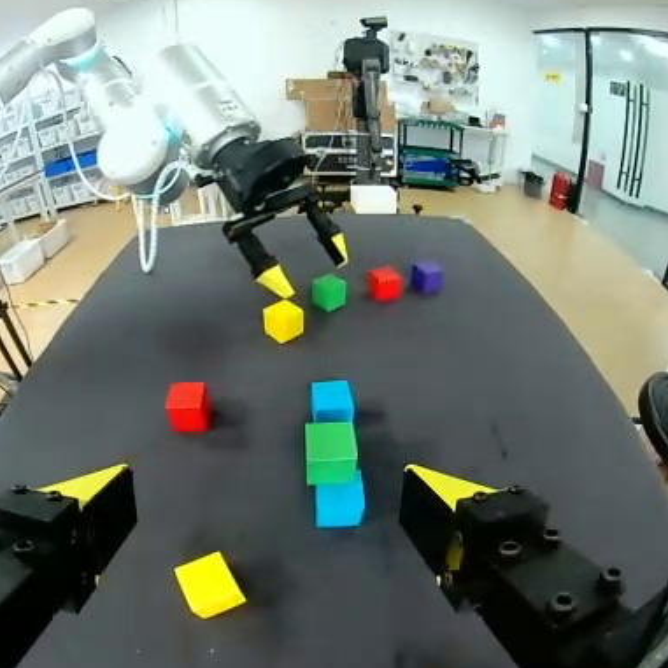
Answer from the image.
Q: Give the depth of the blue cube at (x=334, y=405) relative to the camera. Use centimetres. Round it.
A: I'd estimate 28 cm.
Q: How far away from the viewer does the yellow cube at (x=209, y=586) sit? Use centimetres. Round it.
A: Depth: 17 cm.
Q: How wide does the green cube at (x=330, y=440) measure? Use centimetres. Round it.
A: Somewhere near 3 cm.
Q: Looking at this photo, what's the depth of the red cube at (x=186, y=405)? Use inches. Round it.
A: The red cube at (x=186, y=405) sits about 11 in away.
